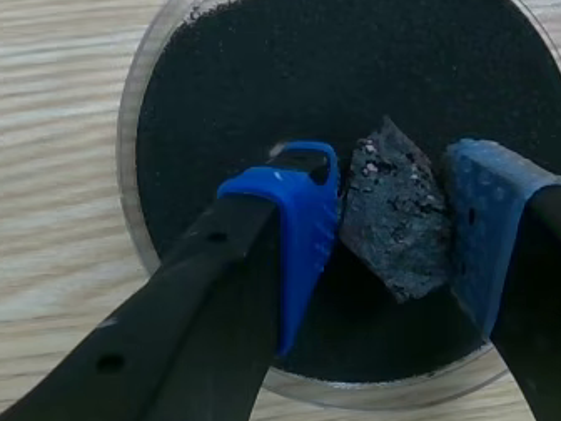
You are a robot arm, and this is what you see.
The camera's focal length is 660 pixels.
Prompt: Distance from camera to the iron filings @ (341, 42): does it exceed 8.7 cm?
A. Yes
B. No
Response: A.

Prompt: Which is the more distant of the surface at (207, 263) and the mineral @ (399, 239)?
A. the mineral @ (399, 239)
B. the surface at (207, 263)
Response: A.

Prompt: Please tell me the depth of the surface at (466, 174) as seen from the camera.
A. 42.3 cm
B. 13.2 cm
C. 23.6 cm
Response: B.

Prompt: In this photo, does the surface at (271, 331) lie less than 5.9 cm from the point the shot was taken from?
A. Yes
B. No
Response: B.

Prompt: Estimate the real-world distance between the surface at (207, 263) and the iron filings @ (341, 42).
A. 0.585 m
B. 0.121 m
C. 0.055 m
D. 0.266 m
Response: C.

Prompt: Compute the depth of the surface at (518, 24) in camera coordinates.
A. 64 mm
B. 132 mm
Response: B.

